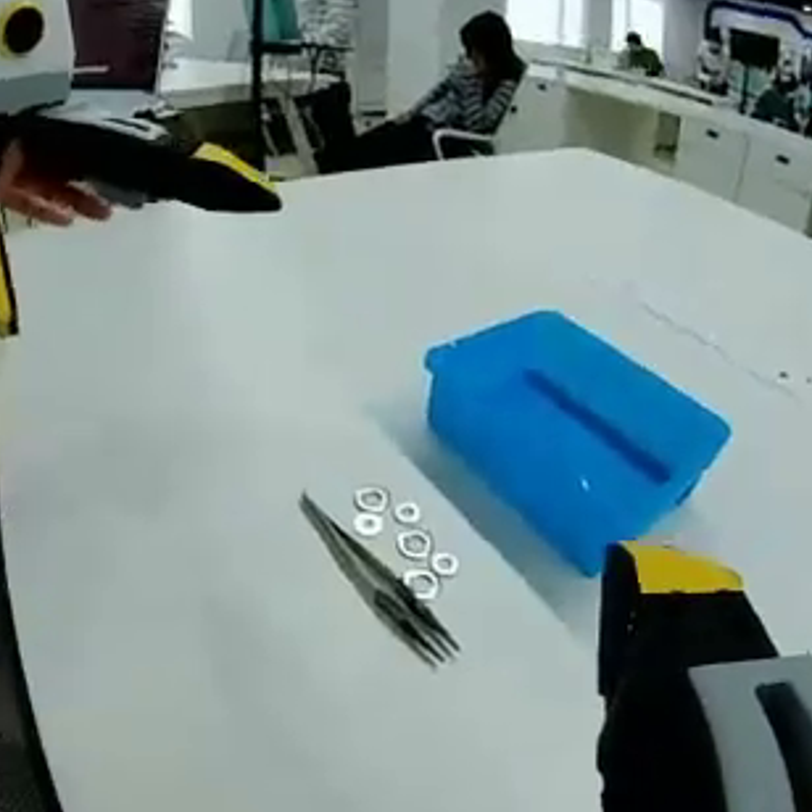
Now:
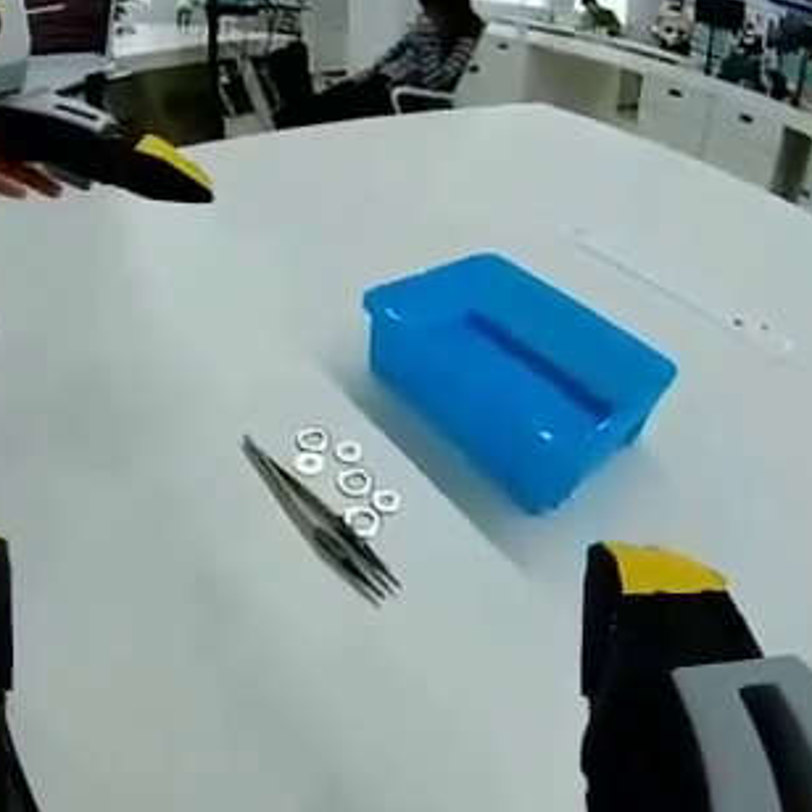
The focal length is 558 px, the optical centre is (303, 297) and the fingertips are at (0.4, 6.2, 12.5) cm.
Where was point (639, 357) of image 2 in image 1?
[694, 417]
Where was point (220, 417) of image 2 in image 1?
[275, 472]
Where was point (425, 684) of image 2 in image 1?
[478, 743]
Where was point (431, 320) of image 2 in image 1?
[490, 378]
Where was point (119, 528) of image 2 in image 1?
[170, 580]
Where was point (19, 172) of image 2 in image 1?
[64, 195]
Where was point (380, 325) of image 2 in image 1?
[440, 383]
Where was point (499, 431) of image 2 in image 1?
[556, 492]
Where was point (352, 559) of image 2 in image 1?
[411, 622]
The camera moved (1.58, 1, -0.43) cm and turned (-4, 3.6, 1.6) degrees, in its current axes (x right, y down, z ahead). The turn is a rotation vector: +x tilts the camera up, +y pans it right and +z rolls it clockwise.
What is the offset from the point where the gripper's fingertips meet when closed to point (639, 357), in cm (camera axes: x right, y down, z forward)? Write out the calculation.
Same point in image 1: (694, 417)
Lens distortion: too large to triangulate
Depth: about 29.0 cm
Right of the camera: about 20.1 cm
Down from the camera: about 3.6 cm
From the fingertips = (right, down, depth) - fingertips = (20.1, 3.6, 29.0) - (0.4, 6.2, 12.5) = (19.7, -2.6, 16.5) cm
If I closed now, would that point be between the fingertips? no
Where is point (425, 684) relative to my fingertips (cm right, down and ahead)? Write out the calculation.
Same point in image 1: (478, 743)
Lens distortion: too large to triangulate
Depth: about 18.2 cm
Right of the camera: about 4.9 cm
Down from the camera: about 15.6 cm
From the fingertips = (right, down, depth) - fingertips = (4.9, 15.6, 18.2) - (0.4, 6.2, 12.5) = (4.5, 9.4, 5.7) cm
If I closed now, would that point be between the fingertips? no
